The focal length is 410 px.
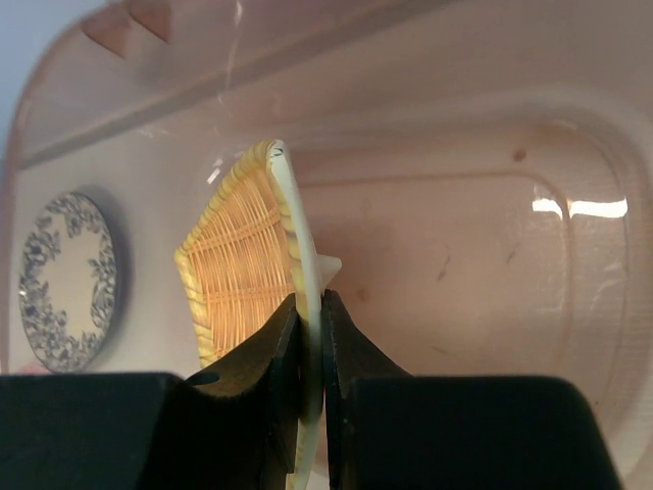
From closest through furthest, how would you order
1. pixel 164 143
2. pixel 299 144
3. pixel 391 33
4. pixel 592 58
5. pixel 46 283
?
pixel 592 58
pixel 391 33
pixel 299 144
pixel 164 143
pixel 46 283

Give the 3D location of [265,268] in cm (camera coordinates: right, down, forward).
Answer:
(-3.2, 1.1, 20.9)

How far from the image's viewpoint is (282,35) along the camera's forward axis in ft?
1.17

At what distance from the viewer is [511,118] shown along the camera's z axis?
0.26 m

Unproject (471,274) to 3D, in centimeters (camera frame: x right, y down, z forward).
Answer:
(9.4, 1.7, 26.4)

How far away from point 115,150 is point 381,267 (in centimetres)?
37.9

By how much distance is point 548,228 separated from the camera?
0.795 ft

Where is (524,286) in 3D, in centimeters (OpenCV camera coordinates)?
(12.1, 2.4, 24.7)

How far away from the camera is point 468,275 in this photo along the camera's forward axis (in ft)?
0.87

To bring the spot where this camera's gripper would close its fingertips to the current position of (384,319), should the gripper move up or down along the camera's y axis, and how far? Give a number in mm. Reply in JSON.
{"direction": "down", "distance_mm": 32}

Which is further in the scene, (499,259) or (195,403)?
(499,259)

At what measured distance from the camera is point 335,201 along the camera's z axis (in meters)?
0.32

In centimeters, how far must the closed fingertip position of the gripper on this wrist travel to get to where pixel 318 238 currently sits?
17.9

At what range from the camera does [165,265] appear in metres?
0.42

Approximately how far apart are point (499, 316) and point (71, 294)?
498 mm

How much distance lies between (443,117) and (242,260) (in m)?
0.17

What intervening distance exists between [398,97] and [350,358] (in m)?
0.26

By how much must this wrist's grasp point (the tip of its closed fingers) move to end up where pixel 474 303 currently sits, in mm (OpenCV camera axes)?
(100, 17, 112)

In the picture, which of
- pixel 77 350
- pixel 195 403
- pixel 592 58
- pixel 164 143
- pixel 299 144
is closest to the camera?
pixel 195 403

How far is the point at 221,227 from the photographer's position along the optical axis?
234 mm

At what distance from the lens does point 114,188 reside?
48.1 centimetres

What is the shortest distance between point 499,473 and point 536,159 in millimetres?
259

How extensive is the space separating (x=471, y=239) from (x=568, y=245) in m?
0.06

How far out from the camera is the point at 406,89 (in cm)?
29.5

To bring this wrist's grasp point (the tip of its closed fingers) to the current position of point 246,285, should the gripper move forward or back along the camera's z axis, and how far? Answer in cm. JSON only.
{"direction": "forward", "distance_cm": 7.6}

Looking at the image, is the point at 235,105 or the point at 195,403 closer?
the point at 195,403

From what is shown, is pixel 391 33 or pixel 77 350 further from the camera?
pixel 77 350
